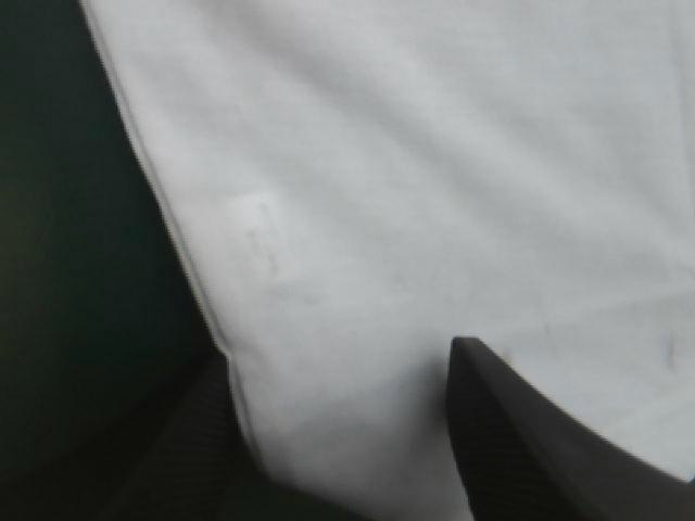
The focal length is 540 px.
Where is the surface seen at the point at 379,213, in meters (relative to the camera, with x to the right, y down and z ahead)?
(0.008, -0.005, 0.119)

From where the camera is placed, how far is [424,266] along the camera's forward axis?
0.12m

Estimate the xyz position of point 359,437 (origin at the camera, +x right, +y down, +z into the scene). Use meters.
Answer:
(0.004, 0.048, 0.126)

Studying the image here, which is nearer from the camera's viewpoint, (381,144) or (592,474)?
(592,474)

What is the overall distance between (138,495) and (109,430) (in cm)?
1.9

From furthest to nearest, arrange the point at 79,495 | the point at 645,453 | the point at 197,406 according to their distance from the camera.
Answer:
the point at 645,453, the point at 197,406, the point at 79,495

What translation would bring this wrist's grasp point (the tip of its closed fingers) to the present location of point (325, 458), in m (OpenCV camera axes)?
(-0.006, 0.020, 0.004)

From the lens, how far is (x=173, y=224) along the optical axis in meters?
0.11

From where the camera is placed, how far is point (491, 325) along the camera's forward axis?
0.435 ft

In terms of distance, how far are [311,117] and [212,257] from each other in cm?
3.5

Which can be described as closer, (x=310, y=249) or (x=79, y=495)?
(x=79, y=495)

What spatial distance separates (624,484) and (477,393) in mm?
34

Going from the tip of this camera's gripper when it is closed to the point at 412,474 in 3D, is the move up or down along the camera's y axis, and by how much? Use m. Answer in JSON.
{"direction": "down", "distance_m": 0.027}

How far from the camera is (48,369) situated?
0.11 meters

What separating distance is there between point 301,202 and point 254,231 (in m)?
0.01

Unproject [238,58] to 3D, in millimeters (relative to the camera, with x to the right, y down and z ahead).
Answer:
(-21, -35, 106)

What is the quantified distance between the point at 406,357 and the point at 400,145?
1.93 inches

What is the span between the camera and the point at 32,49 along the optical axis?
0.10 m

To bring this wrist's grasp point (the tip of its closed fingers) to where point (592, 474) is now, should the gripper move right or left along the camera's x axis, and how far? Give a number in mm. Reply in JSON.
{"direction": "right", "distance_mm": 30}

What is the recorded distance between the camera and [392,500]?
5.19 inches

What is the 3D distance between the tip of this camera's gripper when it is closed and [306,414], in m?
0.01

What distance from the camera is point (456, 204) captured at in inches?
4.86

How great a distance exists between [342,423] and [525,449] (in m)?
0.06

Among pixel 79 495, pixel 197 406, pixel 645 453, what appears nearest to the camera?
pixel 79 495

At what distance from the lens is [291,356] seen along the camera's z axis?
0.12 metres

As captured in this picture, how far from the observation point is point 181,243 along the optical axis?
10.9cm

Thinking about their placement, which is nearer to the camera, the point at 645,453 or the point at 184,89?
the point at 184,89
